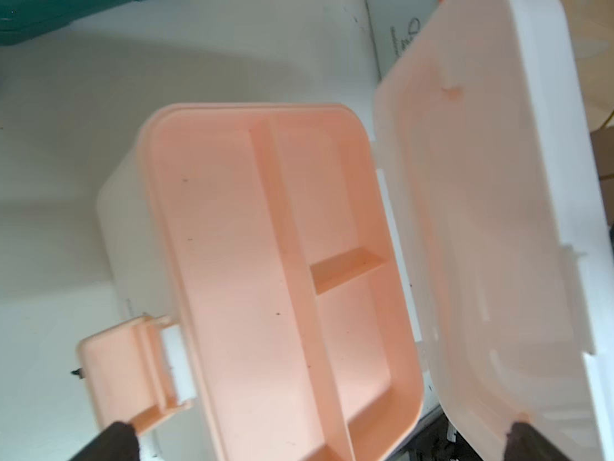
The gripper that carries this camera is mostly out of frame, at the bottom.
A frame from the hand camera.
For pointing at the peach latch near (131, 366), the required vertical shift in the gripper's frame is down.
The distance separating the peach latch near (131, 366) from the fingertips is 11 cm.
